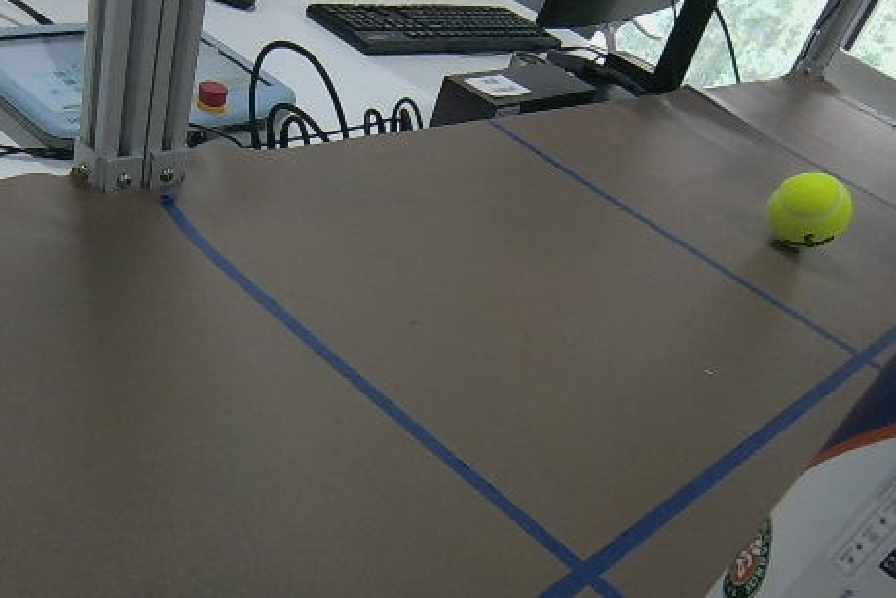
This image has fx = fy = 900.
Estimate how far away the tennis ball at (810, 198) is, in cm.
79.1
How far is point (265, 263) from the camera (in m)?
0.564
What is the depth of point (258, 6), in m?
1.255
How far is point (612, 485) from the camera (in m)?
0.486
